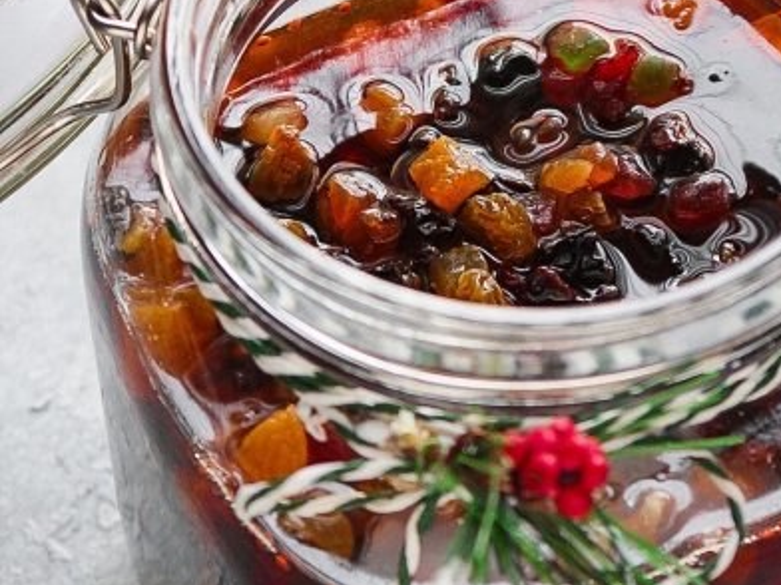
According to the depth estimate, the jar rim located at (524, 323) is 0.384 metres from the camera.
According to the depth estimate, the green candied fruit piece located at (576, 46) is 0.445 metres from the camera.
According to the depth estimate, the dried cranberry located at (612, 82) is 0.444 metres from the camera.
